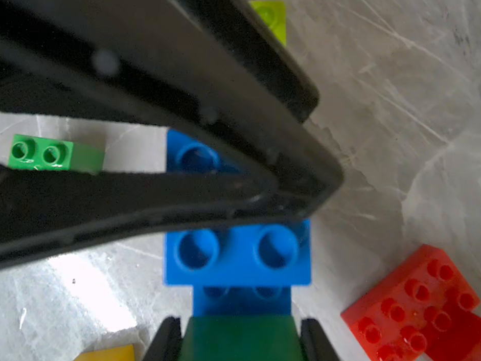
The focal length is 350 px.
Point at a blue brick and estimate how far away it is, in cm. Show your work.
Pixel: (258, 254)
Endpoints: (164, 260), (309, 252)
Size in pixels = √((309 - 164)² + (260 - 252)²) = 145 px
Real size ≈ 3.2 cm
Distance from the camera = focal length × real size / size in pixels = 350 × 3.2 / 145 = 7.7 cm
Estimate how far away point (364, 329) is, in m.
0.177
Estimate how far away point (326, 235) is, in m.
0.204
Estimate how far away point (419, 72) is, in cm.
21.5
